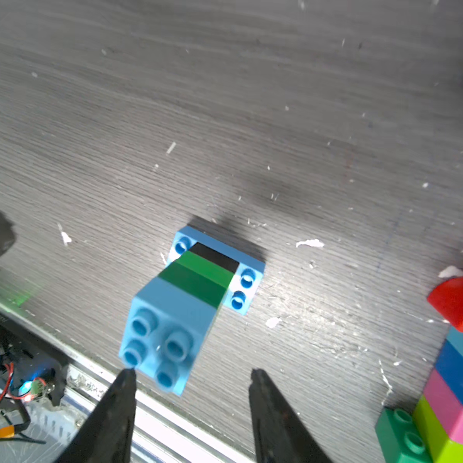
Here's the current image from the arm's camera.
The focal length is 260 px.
### If the robot's leftward approach in the camera view was meant to end in line with the green lego brick at [402, 446], which error did it make, stopped short or overshot?
Overshot

### To make the blue base brick at [171, 320]'s bounding box enclose the green lego brick at [402, 446] as well, do you extend it on the left or right side?
Right

### If the green lego brick at [402, 446] gets picked up only if it is not closer to the camera than the blue base brick at [171, 320], does the green lego brick at [402, 446] get picked up?
Yes

